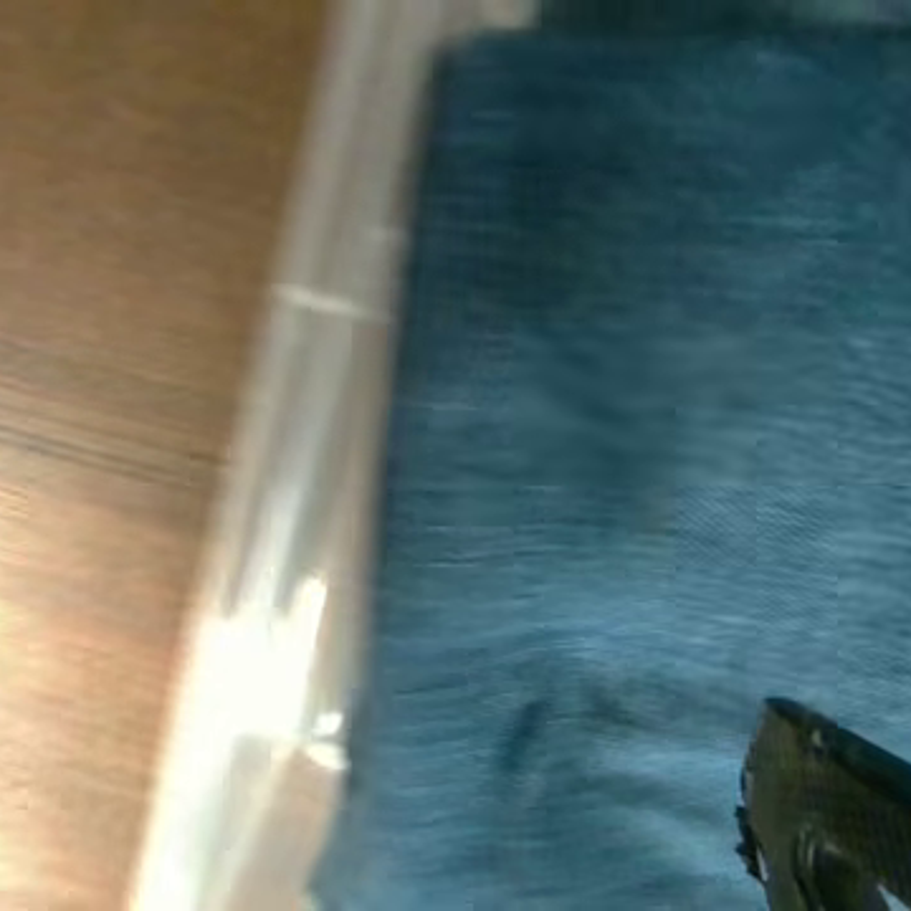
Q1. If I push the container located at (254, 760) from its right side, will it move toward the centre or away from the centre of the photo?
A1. Away from the centre

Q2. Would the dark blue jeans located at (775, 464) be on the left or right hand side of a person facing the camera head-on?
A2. Left

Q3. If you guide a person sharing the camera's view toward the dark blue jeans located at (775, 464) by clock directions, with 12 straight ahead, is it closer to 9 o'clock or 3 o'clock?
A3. 3 o'clock

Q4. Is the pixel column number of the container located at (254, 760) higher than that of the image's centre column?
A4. No

